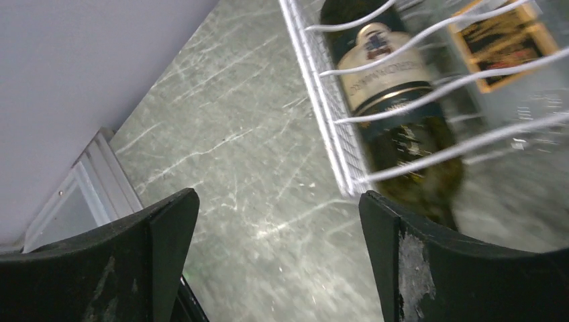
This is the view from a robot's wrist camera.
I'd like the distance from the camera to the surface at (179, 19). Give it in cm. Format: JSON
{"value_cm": 45.2}
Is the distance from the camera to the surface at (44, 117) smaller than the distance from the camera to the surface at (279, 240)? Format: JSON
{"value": false}
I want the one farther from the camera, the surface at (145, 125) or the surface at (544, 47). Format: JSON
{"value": "surface at (145, 125)"}
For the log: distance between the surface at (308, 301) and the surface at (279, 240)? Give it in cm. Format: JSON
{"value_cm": 7.2}
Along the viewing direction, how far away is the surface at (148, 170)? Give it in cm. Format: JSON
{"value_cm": 44.2}
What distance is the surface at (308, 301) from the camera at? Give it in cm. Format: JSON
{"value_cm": 31.3}
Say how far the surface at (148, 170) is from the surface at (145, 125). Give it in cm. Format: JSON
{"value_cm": 7.5}
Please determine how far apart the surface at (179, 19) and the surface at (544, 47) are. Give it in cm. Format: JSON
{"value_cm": 45.3}
